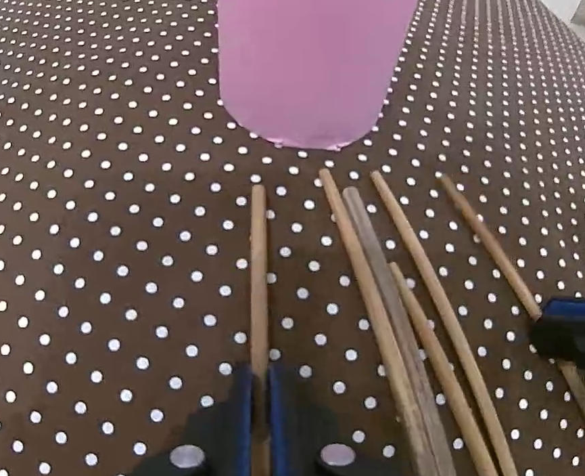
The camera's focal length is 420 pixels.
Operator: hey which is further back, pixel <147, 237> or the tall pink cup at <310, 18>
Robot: Of pixel <147, 237> and the tall pink cup at <310, 18>, the one farther from the camera is pixel <147, 237>.
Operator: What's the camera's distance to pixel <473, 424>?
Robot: Pixel <473, 424> sits 0.121m from the camera.
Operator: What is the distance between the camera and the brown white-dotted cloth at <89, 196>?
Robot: The brown white-dotted cloth at <89, 196> is at a depth of 0.149m.
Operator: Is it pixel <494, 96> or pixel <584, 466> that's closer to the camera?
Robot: Comparing pixel <494, 96> and pixel <584, 466>, the smaller distance from the camera belongs to pixel <584, 466>.
